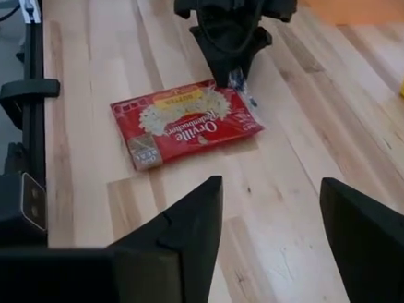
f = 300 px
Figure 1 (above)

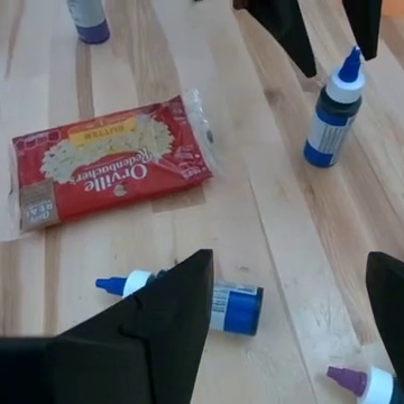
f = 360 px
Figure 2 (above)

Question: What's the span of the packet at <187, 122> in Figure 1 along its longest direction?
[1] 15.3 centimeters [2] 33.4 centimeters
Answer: 1

